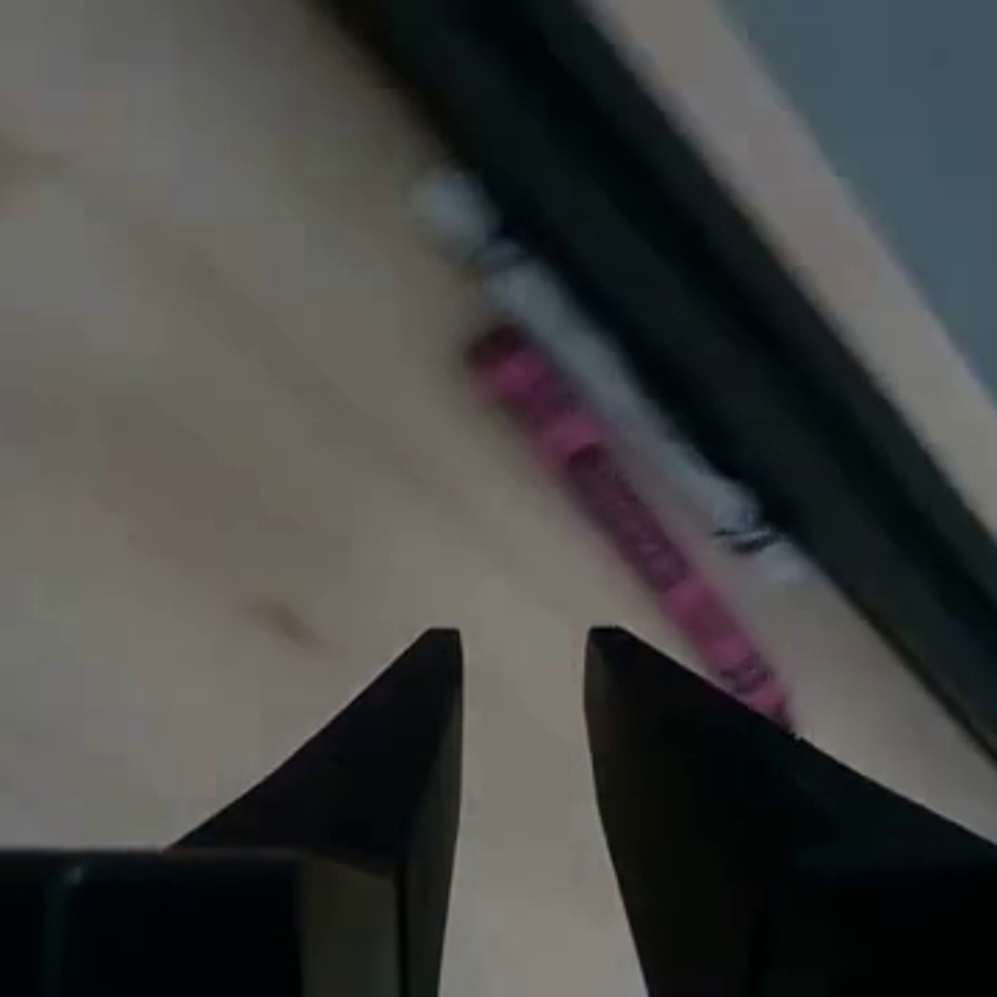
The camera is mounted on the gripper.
[request] Find: distance between gripper tips and the pink paper-wrapped crayon at [618, 527]. Answer in a sentence.
[reply] Right now, the pink paper-wrapped crayon at [618, 527] is 4.2cm from the gripper tips.
[request] If the gripper moves 1cm in the direction it points, is it still short of the black frame rail at [771, 306], or not?
[reply] yes
[request] Should the jaws be shifted right to match up with the black frame rail at [771, 306]?
[reply] yes
